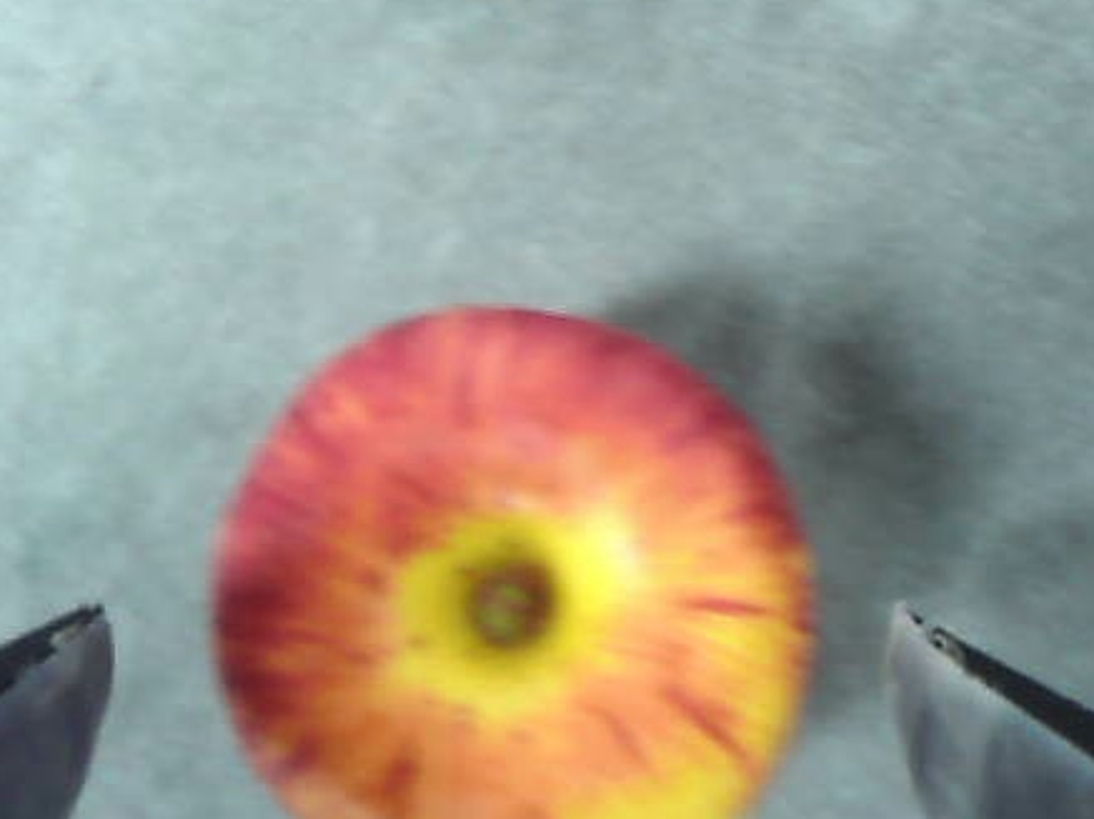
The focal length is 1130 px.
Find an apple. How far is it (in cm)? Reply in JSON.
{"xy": [514, 612], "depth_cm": 11.5}
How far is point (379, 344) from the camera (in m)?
0.123
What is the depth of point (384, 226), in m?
0.188
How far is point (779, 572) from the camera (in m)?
0.112
